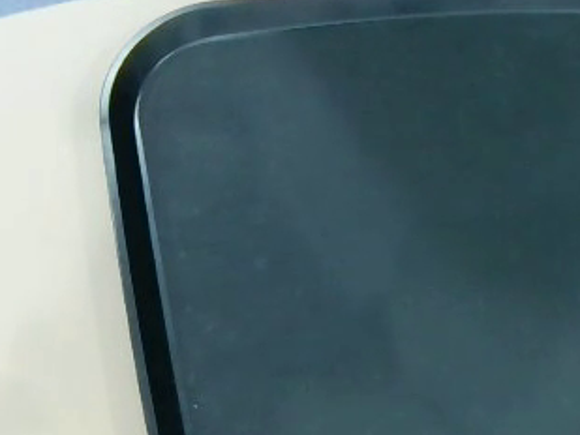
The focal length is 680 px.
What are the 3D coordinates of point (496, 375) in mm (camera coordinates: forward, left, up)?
(288, -93, -70)

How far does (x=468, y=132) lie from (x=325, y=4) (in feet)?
0.318

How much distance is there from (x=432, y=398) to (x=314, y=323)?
0.201 feet

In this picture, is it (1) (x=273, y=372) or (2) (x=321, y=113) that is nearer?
(1) (x=273, y=372)

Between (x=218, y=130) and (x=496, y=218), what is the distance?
0.449 ft

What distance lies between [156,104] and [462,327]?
0.575 ft

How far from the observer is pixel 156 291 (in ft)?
0.934

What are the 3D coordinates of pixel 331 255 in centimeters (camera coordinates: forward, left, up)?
(29.9, -1.8, -1.7)

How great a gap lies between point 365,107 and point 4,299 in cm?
19.0

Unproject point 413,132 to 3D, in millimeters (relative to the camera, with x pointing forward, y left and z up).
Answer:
(324, -60, 42)

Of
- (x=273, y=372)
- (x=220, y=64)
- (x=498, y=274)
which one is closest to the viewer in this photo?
(x=273, y=372)

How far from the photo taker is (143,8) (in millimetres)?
338

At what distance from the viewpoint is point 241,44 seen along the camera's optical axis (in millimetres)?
332

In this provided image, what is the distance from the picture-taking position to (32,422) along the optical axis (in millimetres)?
267

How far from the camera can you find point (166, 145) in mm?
310

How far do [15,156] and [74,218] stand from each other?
4.5cm

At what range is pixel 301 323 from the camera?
288 mm

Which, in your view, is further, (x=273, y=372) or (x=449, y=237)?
(x=449, y=237)

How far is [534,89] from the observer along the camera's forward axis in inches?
13.43

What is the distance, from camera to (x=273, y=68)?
0.329 m

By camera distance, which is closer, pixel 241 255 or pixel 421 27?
pixel 241 255

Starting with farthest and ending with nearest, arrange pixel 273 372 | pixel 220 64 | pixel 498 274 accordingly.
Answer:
1. pixel 220 64
2. pixel 498 274
3. pixel 273 372

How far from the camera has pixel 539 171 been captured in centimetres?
32.5
